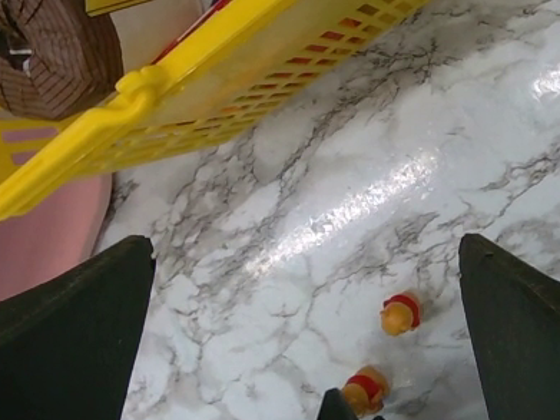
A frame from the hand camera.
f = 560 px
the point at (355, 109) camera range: 47 centimetres.
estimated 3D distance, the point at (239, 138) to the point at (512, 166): 24 centimetres.
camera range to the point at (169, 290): 59 centimetres.
